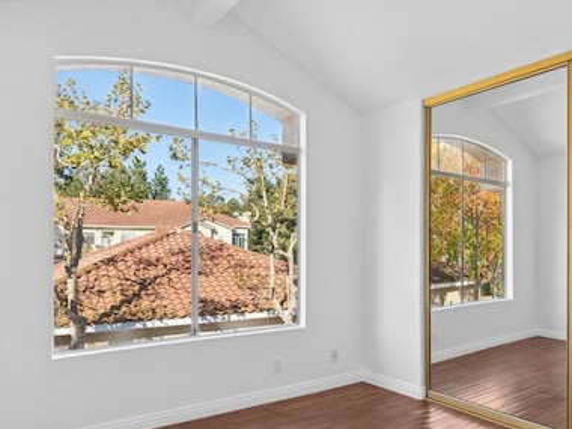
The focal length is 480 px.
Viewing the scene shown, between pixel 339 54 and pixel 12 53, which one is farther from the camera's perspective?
pixel 339 54

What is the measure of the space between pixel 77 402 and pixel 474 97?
373cm

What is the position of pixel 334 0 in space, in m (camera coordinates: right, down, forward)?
(0.37, -1.53, 3.50)

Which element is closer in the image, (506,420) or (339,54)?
(506,420)

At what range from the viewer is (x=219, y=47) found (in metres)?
4.07

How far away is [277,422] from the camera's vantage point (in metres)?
3.61

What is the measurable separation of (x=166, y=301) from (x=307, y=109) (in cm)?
209

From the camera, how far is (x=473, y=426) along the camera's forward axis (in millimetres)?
3339

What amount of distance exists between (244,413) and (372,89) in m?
2.98

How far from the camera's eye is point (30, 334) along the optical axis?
10.7 ft

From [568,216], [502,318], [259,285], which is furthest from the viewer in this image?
[259,285]

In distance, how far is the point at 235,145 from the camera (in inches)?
165

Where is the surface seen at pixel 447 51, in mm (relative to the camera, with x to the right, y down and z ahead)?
(1222, -1219, 3530)

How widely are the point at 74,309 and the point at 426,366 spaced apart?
2823 millimetres

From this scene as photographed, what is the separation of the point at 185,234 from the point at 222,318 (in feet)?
2.50

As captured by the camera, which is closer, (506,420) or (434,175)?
(506,420)

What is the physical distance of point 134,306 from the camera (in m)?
3.74

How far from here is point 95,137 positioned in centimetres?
368

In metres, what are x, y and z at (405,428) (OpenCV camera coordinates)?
(0.88, 1.58, 3.37)

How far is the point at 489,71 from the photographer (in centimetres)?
357

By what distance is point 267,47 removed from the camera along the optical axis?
431 cm

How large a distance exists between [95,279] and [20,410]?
0.93 m

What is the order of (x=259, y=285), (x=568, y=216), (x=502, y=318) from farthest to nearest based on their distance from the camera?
(x=259, y=285) → (x=502, y=318) → (x=568, y=216)
